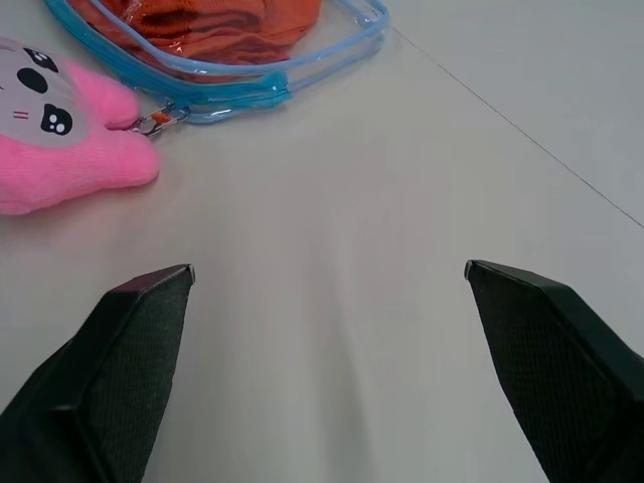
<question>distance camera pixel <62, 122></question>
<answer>16.8cm.</answer>
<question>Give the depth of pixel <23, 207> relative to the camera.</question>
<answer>16.5cm.</answer>
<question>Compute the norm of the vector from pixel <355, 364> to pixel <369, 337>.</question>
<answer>1.4cm.</answer>
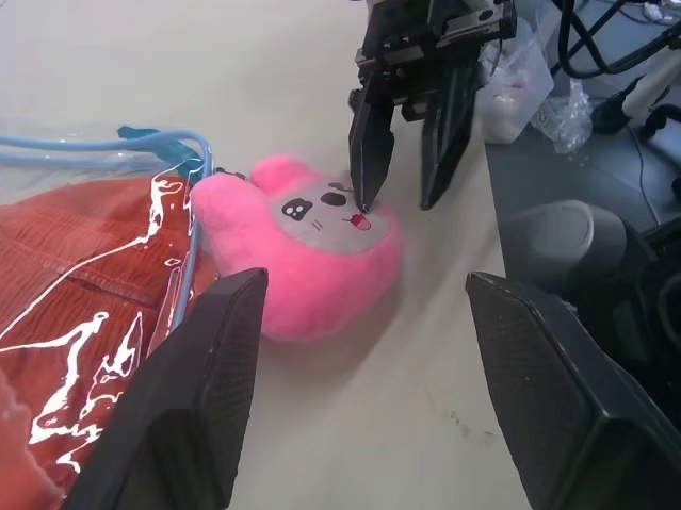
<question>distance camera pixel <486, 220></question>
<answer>26.5cm.</answer>
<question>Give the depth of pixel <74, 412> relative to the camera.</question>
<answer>15.1cm.</answer>
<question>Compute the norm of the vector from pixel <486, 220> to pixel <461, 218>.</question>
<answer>1.7cm.</answer>
